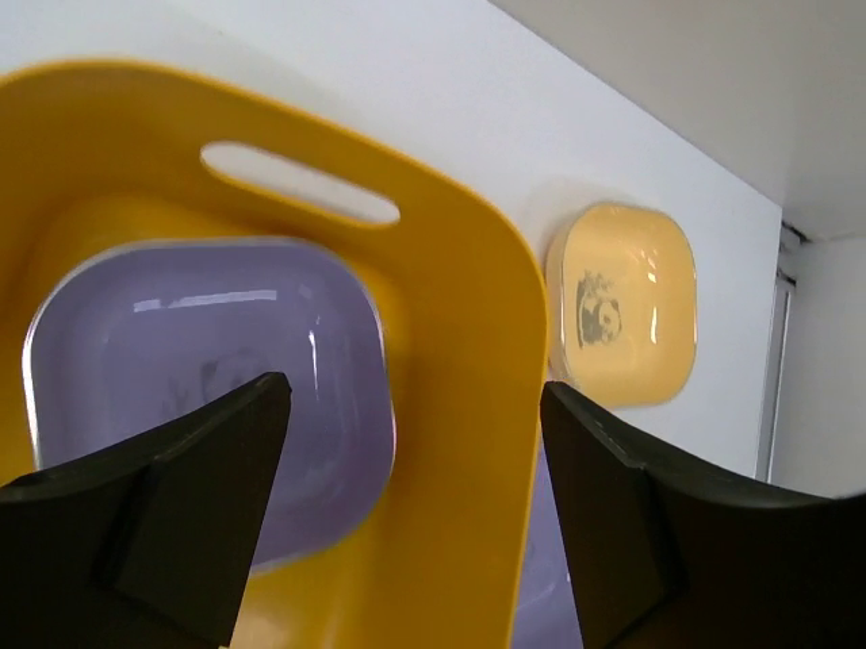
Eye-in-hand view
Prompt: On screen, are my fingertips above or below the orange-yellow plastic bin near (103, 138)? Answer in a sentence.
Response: The fingertips appear below the orange-yellow plastic bin near (103, 138) in the frame.

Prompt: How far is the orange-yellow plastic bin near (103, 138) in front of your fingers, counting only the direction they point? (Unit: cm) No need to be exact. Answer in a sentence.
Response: Depth-wise, along the approach, the orange-yellow plastic bin near (103, 138) lies in front of the fingers by 7 cm.

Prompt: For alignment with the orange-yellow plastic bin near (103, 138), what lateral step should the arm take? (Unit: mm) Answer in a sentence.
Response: I need to move sideways to line up with the orange-yellow plastic bin near (103, 138), and the move is 102 mm to the left.

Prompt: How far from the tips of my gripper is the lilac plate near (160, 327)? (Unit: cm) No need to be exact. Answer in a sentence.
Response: Measured from the fingertips, the lilac plate near (160, 327) is 15 cm away.

